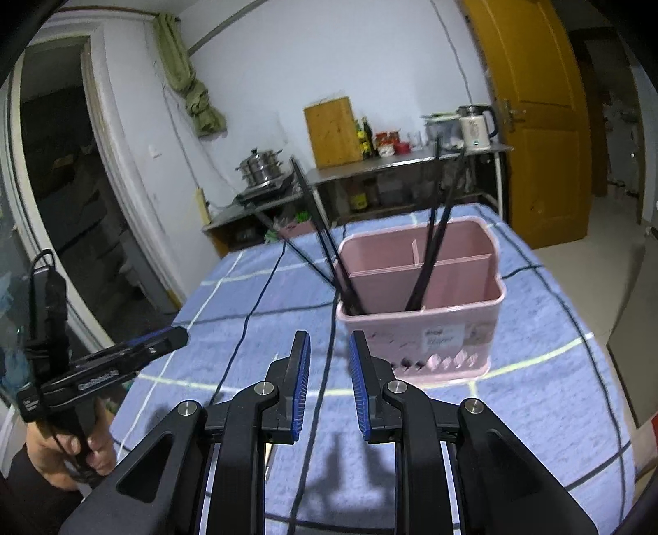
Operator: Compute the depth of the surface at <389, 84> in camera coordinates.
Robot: 1.257 meters or so.
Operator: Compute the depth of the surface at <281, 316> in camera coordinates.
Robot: 0.416 meters or so.
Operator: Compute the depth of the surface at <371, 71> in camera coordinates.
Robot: 1.230 meters or so.
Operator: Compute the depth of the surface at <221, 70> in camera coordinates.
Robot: 1.278 meters or so.
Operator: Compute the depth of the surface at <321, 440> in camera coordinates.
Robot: 0.215 meters or so.
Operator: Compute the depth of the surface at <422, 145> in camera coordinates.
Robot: 1.387 meters or so.
